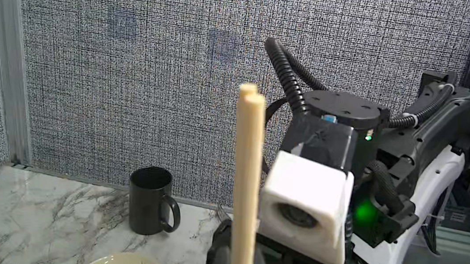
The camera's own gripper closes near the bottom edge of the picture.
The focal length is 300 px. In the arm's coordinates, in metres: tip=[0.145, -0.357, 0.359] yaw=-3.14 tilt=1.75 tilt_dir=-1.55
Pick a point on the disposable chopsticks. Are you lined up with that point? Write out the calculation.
Disposable chopsticks: at (249, 172)
Going straight down, the gripper lands: below the image
Error right in the image ≈ -0.001 m
Error up in the image ≈ -0.019 m (as if seen from straight overhead; perspective puts the point's pixel above the landing spot)
Image right, in the arm's axes = (cos(yaw), sin(yaw)) = (cos(-3.14), sin(-3.14)) = (-1.000, -0.002)
Image up, in the arm's axes = (-sin(yaw), cos(yaw)) = (0.002, -1.000)
Move = error right × image right + error up × image up = -0.001 × (-1.000, -0.002) + (-0.019) × (0.002, -1.000) = (0.001, 0.019) m
New position = tip + move = (0.145, -0.357) + (0.001, 0.019) = (0.146, -0.338) m
Distance to move = √(0.001² + 0.019²) = 0.019 m
Lined up (within 0.02 m)? 0.019 < 0.02, so yes
